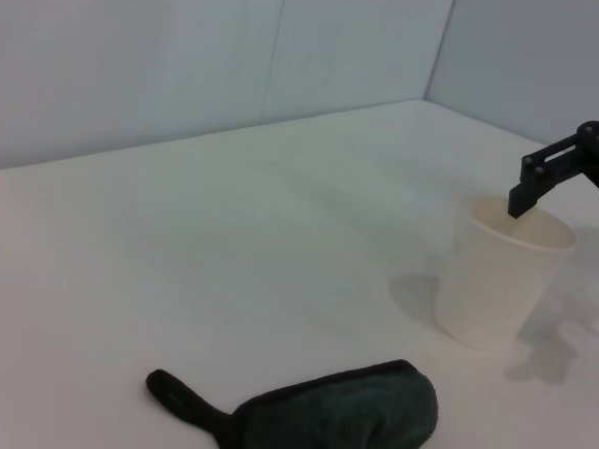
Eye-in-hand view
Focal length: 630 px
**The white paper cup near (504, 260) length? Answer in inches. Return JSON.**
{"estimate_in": 3.5}

